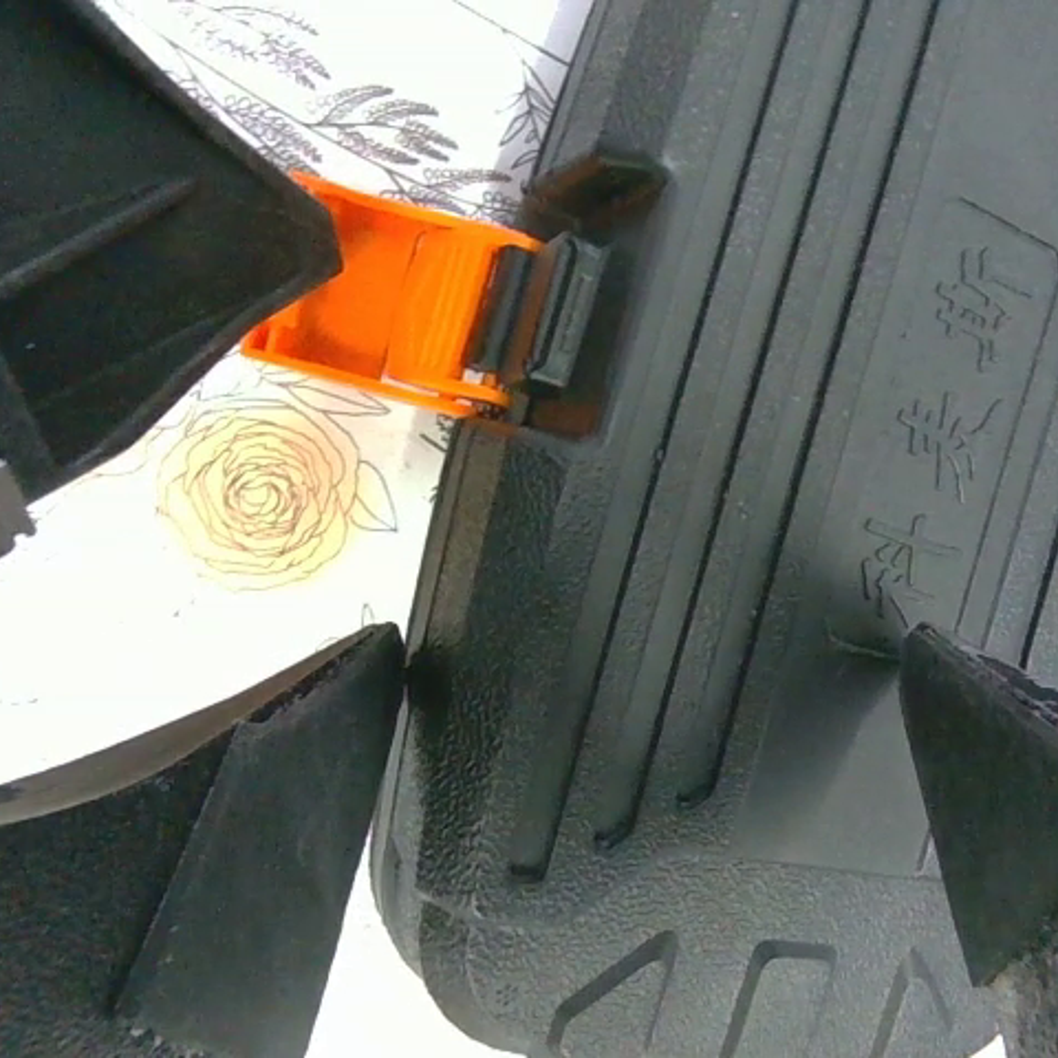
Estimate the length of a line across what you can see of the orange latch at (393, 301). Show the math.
Physical span ≈ 3.5 cm
Edge pixels: (370, 392), (419, 208)
Span in pixels = √((419 − 370)² + (392 − 208)²) = 190 px
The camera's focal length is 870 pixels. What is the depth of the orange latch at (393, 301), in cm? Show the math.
Distance = focal length × physical span / span in pixels = 870 × 3.5 / 190 = 16.0 cm
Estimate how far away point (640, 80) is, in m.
0.128
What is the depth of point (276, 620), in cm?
17.6
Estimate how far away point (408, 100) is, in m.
0.174
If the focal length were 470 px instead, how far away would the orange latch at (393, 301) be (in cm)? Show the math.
Distance = focal length × physical span / span in pixels = 470 × 3.5 / 190 = 8.7 cm
